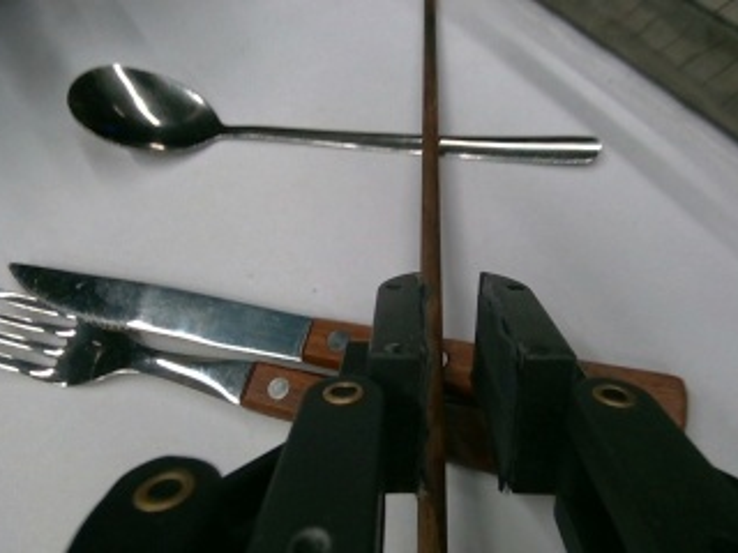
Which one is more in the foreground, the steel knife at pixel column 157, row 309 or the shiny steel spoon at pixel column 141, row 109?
The steel knife.
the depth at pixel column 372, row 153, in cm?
Around 17.3 centimetres.
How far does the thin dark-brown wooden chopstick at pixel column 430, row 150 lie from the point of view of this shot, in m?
Around 0.167 metres.
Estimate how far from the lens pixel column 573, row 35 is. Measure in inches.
Around 7.1 inches.
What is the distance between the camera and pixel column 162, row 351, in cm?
Around 15.0 centimetres.
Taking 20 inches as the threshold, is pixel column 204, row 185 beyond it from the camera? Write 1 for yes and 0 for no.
0
